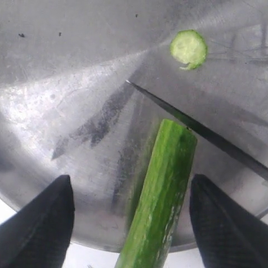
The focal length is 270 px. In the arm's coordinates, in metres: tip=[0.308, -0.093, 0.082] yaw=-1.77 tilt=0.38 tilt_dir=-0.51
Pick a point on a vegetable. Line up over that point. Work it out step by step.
Vegetable: pixel (163, 184)
Spot straight below the gripper: (120, 172)
Offset right in the picture ≈ 0.017 m
Offset up in the picture ≈ 0.001 m
Picture right, in the arm's axes = (cos(yaw), sin(yaw)) = (cos(-1.77), sin(-1.77)) = (-0.198, -0.980)
Picture up, in the arm's axes = (-sin(yaw), cos(yaw)) = (0.980, -0.198)
Move = offset right · picture right + offset up · picture up = 0.017 · (-0.198, -0.980) + 0.001 · (0.980, -0.198) = (-0.002, -0.017) m
Target = tip + move = (0.308, -0.093) + (-0.002, -0.017) = (0.306, -0.110) m
Distance to move = √((-0.002)² + (-0.017)²) = 0.017 m
Lined up to begin with (within 0.02 m)? 0.017 < 0.02, so yes
